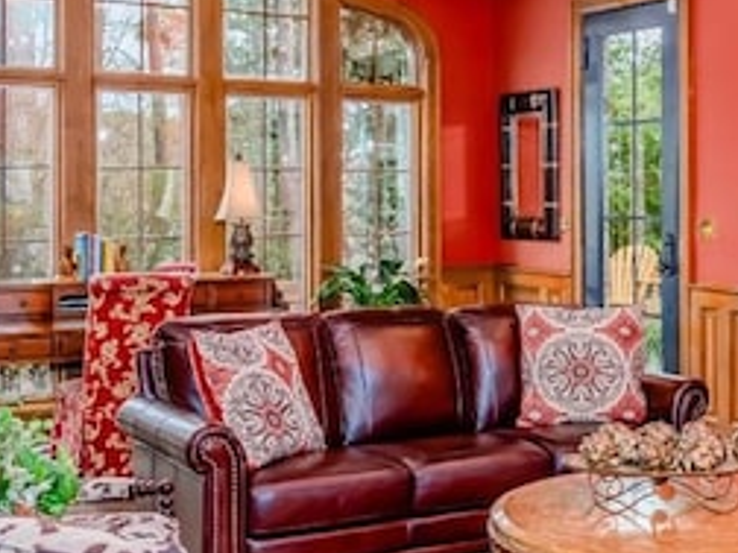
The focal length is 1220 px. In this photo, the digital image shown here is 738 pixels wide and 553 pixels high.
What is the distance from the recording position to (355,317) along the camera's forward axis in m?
4.78

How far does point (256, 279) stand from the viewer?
6.26 metres

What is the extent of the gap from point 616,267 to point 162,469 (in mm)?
3154

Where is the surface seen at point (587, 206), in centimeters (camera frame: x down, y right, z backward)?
(-40, 124, -680)

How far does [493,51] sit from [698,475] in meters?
4.96

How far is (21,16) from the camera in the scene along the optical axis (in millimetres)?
6548

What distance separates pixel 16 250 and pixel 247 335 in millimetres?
2548

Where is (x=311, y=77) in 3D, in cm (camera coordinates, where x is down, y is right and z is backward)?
(-118, -33, -723)

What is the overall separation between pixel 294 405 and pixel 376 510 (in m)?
0.51

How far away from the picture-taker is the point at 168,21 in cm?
687

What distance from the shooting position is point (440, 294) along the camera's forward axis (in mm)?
7563

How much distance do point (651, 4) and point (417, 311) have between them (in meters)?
2.44

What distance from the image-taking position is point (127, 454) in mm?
5131

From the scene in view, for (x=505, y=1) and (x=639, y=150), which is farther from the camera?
(x=505, y=1)

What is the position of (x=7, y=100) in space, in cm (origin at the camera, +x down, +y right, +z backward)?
(-92, -185, -654)

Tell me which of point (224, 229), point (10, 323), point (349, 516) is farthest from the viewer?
point (224, 229)

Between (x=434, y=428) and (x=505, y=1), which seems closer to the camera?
(x=434, y=428)

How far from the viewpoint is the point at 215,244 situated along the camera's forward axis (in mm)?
6955

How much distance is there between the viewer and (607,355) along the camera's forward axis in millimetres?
4685

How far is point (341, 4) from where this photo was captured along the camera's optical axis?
286 inches

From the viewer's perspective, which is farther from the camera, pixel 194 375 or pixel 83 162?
pixel 83 162

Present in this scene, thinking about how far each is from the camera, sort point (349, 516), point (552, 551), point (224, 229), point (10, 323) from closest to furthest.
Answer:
1. point (552, 551)
2. point (349, 516)
3. point (10, 323)
4. point (224, 229)

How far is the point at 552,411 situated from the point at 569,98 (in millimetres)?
2782
